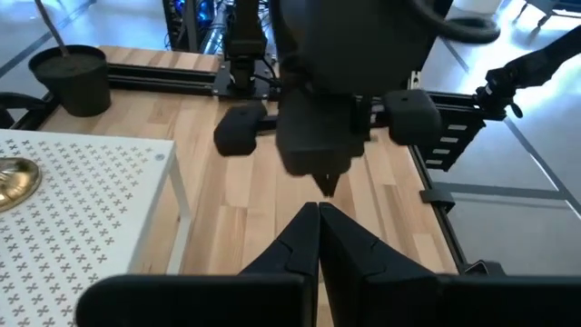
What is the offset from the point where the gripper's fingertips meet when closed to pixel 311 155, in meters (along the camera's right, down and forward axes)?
(0.003, -0.027, 0.096)

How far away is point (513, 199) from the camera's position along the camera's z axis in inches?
76.02

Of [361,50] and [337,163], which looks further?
[337,163]

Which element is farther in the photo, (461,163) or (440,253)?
(461,163)

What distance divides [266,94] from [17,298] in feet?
1.835

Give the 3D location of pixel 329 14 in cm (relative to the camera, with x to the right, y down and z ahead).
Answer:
(1.8, -7.4, 14.2)

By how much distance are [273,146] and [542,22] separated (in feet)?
17.595

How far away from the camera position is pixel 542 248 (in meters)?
1.680

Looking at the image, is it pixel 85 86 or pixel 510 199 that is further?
pixel 510 199

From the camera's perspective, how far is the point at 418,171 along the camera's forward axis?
23.88 inches

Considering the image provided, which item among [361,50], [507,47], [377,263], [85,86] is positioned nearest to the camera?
[377,263]

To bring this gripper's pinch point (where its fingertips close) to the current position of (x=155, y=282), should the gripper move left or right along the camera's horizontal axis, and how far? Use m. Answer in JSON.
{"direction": "left", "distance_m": 0.026}

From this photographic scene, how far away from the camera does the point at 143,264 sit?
411 mm

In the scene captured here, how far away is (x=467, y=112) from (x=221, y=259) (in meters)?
0.698

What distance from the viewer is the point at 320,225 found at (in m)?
0.086

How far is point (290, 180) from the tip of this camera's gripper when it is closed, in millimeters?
441

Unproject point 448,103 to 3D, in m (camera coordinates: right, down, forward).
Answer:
(0.416, -0.170, 0.777)

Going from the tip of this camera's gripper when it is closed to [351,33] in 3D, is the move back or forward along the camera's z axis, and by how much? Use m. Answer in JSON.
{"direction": "forward", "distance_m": 0.037}

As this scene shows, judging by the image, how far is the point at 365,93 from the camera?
168 millimetres

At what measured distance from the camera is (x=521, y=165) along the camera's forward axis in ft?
7.202

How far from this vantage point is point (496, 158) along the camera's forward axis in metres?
2.219

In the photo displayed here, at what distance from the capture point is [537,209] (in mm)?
1897

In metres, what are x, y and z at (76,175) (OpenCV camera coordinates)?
(-0.224, 0.009, 0.302)

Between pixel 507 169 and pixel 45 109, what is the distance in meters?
2.597

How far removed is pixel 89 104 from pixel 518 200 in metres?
2.370

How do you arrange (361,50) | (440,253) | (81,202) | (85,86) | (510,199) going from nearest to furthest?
1. (361,50)
2. (81,202)
3. (440,253)
4. (85,86)
5. (510,199)
